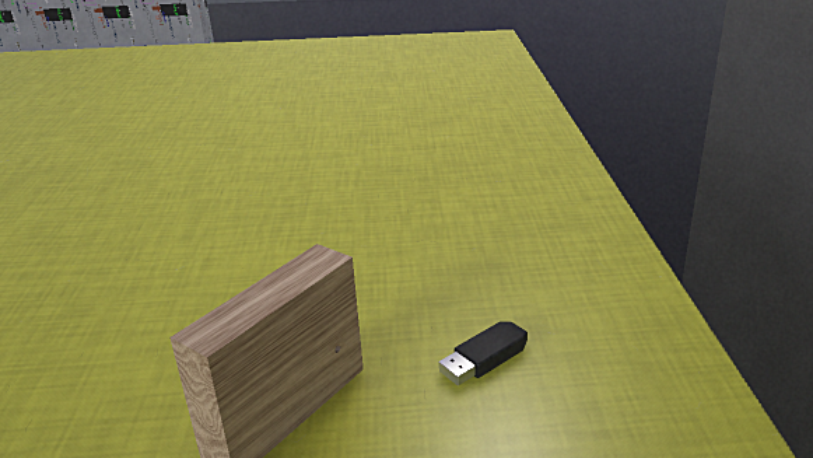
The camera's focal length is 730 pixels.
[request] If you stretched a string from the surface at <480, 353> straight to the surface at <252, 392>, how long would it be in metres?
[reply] Approx. 0.11 m.
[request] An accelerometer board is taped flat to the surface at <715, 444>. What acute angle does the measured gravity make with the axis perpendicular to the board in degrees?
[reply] Approx. 0°.
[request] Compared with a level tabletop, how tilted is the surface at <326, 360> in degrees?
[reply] Approx. 90°.
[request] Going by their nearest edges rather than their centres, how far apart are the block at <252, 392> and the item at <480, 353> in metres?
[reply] Approx. 0.04 m.
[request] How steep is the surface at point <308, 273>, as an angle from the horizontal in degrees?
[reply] Approx. 0°.
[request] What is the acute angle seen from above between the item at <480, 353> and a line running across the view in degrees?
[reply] Approx. 38°.
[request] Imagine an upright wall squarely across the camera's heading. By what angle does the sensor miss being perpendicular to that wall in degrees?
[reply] Approx. 60°.
